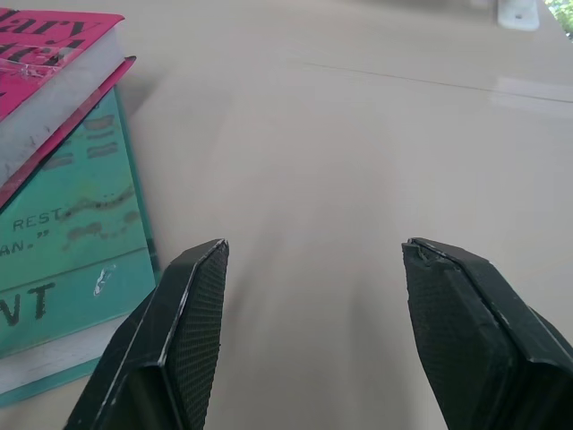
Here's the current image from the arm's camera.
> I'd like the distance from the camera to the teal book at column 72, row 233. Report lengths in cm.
15.3 cm
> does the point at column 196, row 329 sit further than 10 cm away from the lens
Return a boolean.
false
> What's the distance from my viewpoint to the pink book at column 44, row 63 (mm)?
193 mm
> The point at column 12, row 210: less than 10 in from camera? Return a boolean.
true
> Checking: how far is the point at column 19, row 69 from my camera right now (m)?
0.188 m
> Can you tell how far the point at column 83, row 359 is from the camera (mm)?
132 mm
